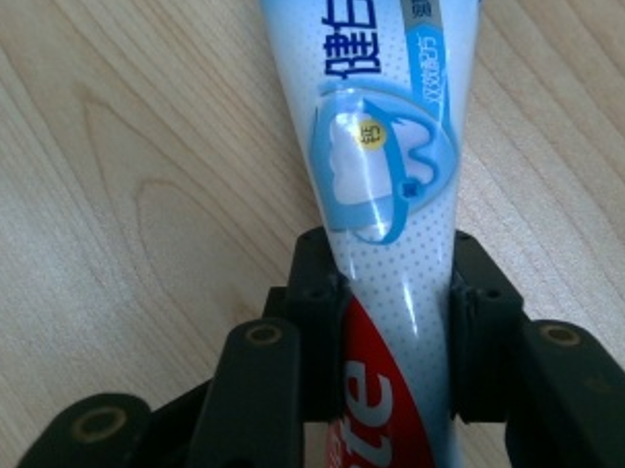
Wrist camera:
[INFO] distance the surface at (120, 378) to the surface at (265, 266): 4.9cm
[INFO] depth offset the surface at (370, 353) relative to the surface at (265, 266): -4.3cm
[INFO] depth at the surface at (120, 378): 12.4cm
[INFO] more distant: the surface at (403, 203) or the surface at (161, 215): the surface at (161, 215)
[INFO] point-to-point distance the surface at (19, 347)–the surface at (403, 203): 11.2cm
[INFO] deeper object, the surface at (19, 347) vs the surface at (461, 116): the surface at (19, 347)
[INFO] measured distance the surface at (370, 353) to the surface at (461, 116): 4.7cm
